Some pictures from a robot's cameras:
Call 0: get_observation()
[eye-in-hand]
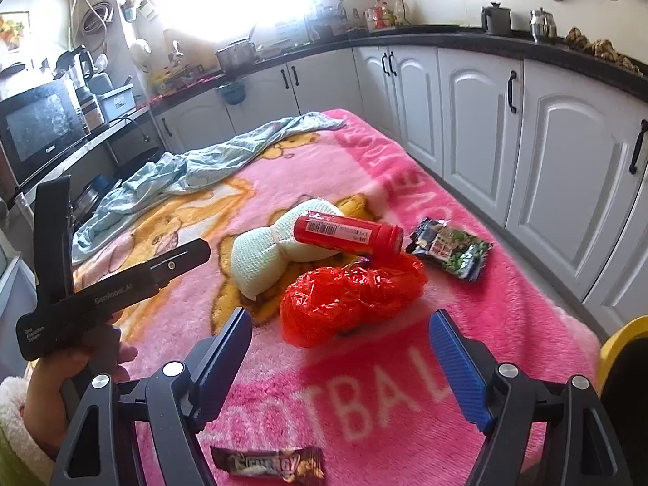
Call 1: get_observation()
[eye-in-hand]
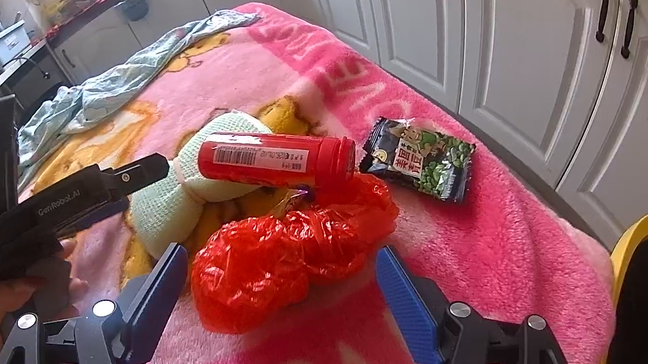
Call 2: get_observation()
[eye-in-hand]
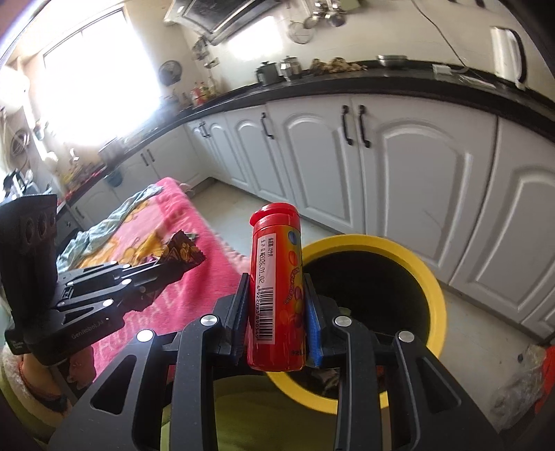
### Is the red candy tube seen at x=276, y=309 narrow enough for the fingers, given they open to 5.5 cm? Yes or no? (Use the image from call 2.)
yes

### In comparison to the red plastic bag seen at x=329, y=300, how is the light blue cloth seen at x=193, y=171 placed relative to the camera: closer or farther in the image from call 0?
farther

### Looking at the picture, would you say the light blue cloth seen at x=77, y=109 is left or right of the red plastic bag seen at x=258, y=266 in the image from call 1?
left

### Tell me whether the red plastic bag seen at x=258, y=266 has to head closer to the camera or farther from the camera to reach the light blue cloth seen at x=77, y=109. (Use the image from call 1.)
farther

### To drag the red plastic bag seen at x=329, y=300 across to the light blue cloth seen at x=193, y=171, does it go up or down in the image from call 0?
up

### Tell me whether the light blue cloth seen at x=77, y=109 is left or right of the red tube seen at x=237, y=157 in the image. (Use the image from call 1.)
left

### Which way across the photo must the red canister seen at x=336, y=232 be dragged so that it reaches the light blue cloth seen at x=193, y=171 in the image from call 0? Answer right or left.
left

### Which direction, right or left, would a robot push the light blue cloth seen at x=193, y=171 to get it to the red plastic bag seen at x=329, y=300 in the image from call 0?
right

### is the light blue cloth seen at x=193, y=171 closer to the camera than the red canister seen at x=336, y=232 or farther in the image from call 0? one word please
farther

